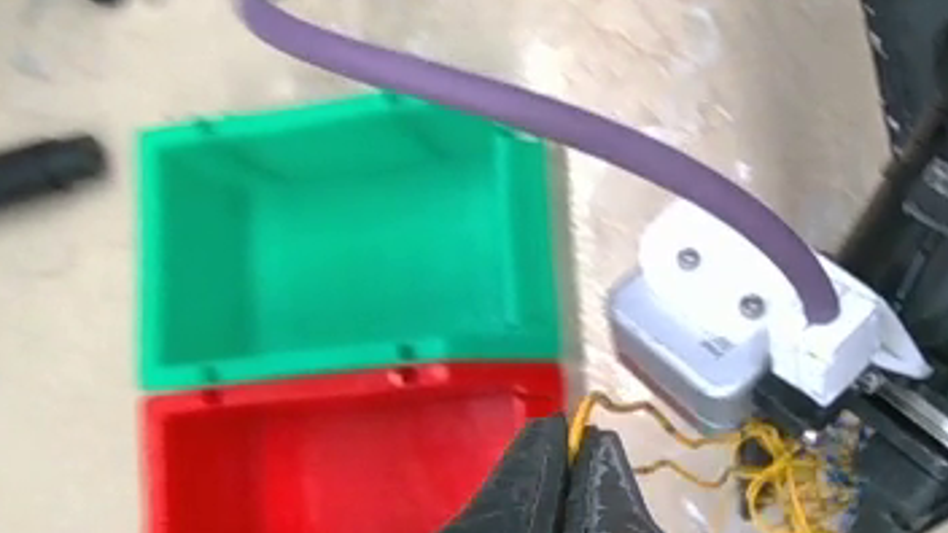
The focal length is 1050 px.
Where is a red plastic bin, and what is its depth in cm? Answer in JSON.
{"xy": [292, 493], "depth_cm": 51.5}
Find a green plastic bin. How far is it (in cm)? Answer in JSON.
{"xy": [362, 232], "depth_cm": 53.1}
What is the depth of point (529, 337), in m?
0.467
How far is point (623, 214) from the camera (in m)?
0.517
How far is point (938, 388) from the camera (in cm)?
27.2
